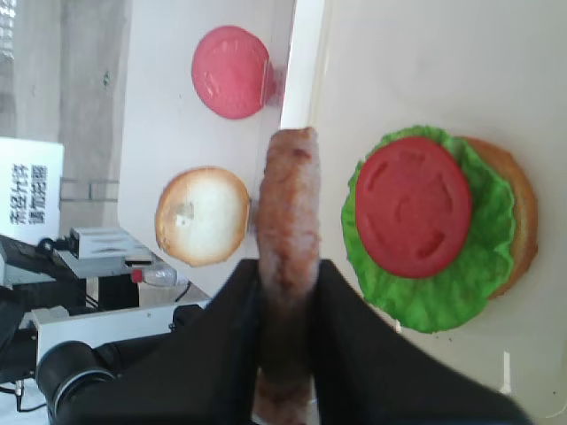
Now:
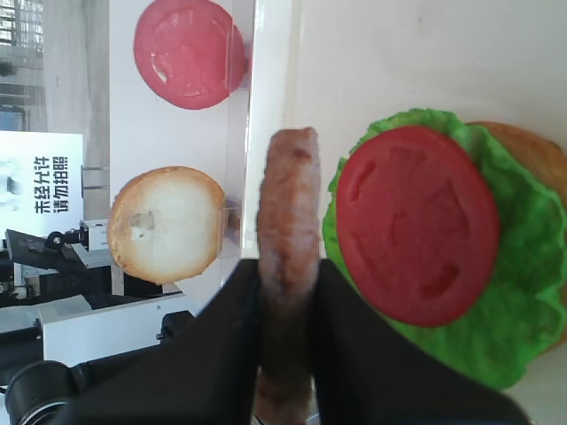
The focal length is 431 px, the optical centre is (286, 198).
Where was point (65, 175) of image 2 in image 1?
[43, 186]
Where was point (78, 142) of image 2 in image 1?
[58, 152]
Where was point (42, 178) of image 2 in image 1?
[19, 187]
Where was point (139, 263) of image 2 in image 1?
[179, 246]
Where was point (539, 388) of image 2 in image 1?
[497, 321]
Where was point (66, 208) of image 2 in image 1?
[42, 220]
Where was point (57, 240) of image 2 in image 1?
[48, 246]
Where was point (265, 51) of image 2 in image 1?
[295, 80]
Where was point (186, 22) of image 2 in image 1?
[231, 53]
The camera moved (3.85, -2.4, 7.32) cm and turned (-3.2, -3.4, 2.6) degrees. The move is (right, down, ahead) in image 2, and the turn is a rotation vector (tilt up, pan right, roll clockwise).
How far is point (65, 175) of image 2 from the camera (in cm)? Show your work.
In image 1: (43, 186)
Lens distortion: small
Without the rotation = (43, 186) rotated by (3.2, 3.4, -2.6) degrees = (74, 173)
Parallax in x = 74 - 65 = 9 px, too small to triangulate
Depth ≈ 298.4 cm
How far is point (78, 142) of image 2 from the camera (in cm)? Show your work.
In image 1: (58, 152)
Lens distortion: small
Without the rotation = (58, 152) rotated by (3.2, 3.4, -2.6) degrees = (86, 139)
Parallax in x = 86 - 78 = 8 px, too small to triangulate
Depth ≈ 306.8 cm
